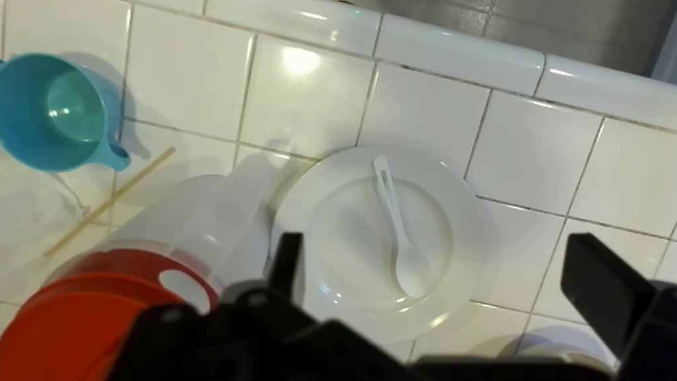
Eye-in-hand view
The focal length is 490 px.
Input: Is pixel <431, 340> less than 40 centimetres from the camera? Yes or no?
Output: no
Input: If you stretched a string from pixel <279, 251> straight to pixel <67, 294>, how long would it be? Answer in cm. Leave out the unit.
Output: 16.8
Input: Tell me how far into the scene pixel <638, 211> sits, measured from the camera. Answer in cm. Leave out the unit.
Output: 48.1
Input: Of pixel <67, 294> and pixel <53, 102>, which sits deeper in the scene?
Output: pixel <53, 102>
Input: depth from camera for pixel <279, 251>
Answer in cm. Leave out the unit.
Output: 14.2
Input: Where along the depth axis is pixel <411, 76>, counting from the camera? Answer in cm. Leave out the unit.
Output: 45.1
